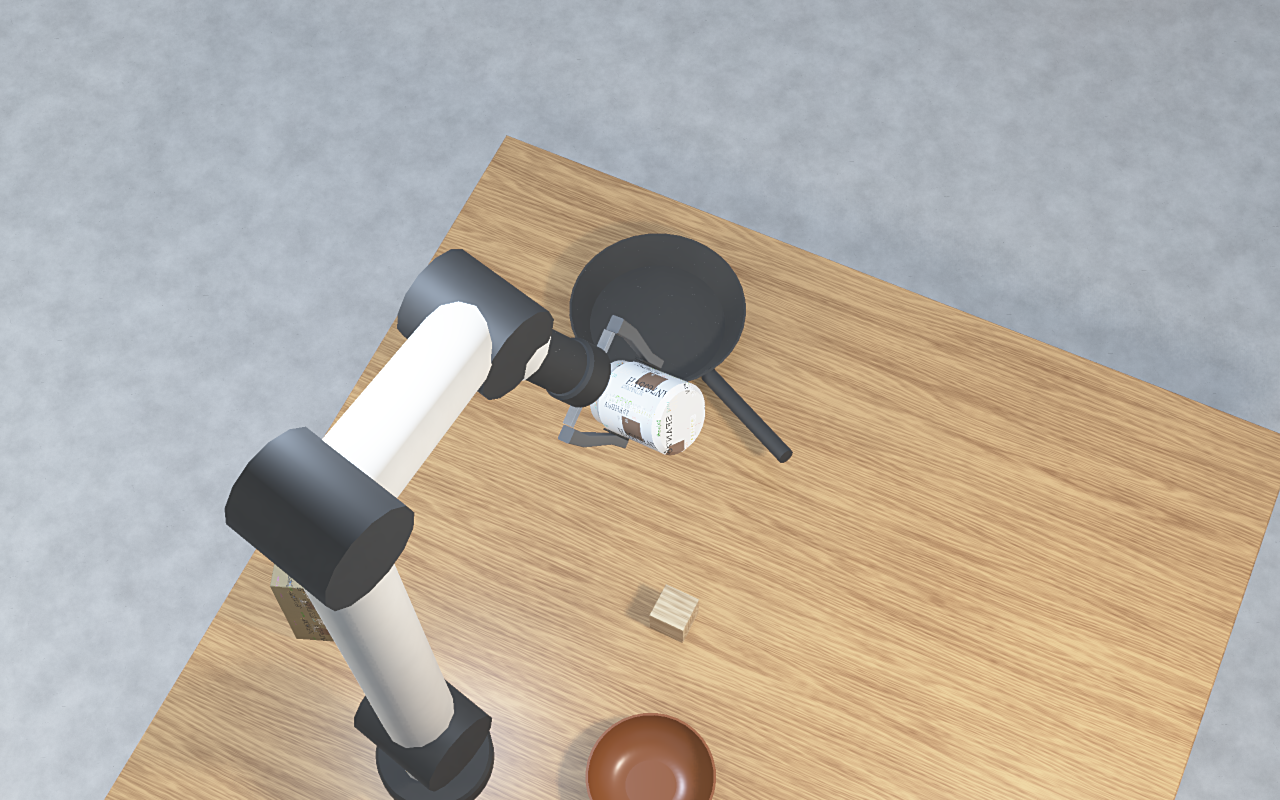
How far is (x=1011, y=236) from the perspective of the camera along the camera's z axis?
3.45 metres

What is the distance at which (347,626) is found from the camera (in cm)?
169.7

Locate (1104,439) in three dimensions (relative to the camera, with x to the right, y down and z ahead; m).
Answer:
(0.617, 0.052, 2.458)

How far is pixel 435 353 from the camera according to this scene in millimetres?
1742

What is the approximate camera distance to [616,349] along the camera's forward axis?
252.2 centimetres

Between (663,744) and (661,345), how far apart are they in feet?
1.84

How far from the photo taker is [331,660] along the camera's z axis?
2.33 m

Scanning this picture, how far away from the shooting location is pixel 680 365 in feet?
8.23

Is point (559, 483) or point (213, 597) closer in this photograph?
point (559, 483)

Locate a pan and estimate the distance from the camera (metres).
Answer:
[670,313], 2.547 metres

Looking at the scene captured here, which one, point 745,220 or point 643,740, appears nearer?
point 643,740

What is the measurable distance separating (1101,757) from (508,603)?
759mm

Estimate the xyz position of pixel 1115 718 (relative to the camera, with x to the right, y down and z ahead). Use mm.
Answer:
(587, 393, 2282)

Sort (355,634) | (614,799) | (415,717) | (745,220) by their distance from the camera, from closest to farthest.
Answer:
(355,634) → (415,717) → (614,799) → (745,220)

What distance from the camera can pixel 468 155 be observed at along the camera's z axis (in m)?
3.54

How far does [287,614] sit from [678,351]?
2.097 feet

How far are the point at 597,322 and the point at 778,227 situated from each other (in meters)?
1.00

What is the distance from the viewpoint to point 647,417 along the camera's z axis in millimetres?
2044

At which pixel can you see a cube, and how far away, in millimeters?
(674, 613), 2301 millimeters
